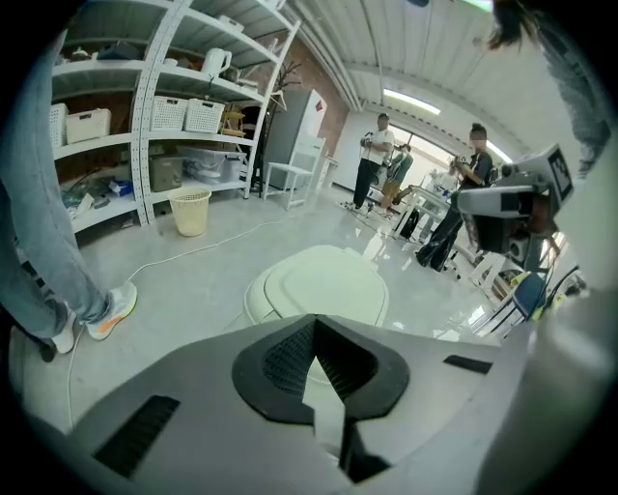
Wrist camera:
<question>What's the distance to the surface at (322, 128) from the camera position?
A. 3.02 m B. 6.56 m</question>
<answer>A</answer>
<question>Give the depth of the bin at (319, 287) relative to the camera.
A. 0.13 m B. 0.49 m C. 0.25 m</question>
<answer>C</answer>
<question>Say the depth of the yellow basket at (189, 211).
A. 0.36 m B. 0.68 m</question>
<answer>B</answer>
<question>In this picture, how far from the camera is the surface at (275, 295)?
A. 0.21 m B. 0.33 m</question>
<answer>A</answer>
